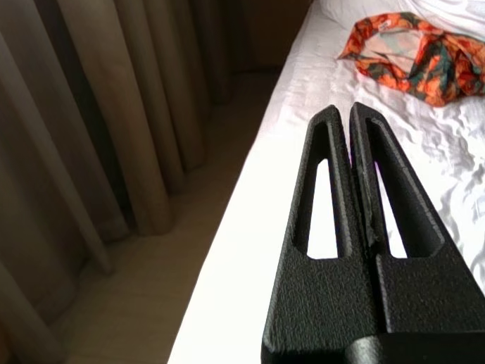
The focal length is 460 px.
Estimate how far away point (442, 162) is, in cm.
92.6
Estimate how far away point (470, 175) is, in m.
0.890
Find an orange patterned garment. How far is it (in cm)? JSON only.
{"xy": [434, 63], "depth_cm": 109.9}
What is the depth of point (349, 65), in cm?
125.6
